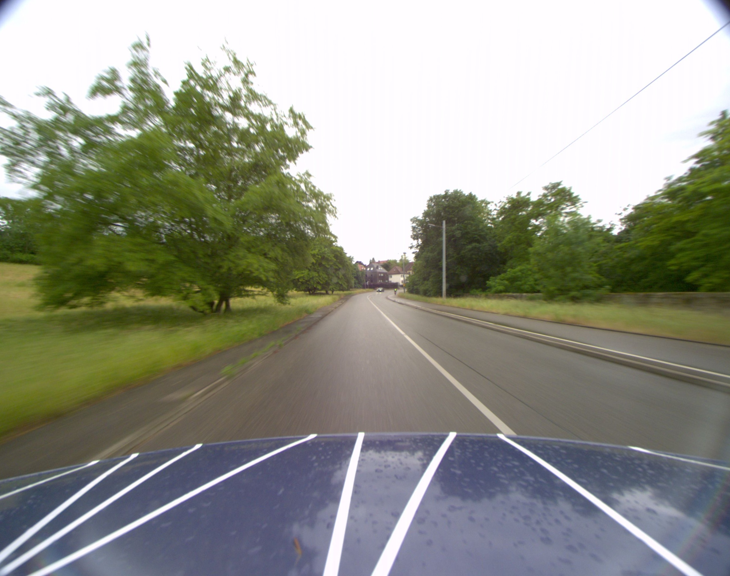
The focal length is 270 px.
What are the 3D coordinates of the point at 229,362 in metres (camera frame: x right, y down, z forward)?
(-3.25, 1.78, 6.39)

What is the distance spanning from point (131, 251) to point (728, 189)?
27.0 metres

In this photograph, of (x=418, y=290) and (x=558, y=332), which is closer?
(x=558, y=332)

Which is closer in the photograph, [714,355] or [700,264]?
[714,355]

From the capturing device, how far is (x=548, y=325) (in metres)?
11.4

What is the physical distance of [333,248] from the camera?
46.4m

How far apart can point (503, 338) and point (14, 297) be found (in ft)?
146

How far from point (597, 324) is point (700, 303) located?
15.8ft

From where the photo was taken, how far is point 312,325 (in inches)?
530

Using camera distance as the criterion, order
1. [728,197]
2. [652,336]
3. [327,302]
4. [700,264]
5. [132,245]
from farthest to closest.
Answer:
[327,302] → [700,264] → [728,197] → [132,245] → [652,336]

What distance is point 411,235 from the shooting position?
39.0m

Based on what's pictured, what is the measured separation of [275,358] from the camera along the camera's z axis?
715 centimetres

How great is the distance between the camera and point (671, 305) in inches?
460

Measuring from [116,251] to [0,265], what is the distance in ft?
224

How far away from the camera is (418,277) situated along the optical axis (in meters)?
63.9

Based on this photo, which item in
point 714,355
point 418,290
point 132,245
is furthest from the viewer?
point 418,290

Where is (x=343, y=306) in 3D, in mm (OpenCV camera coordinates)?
(-2335, 1999, 28868)

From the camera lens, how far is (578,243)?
52.0 feet

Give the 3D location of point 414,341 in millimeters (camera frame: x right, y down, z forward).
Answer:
(1661, 1813, 9145)

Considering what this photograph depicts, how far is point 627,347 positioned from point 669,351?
71 cm

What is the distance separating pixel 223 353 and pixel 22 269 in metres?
65.2

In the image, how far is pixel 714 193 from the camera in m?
15.1

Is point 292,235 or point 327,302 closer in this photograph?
point 292,235
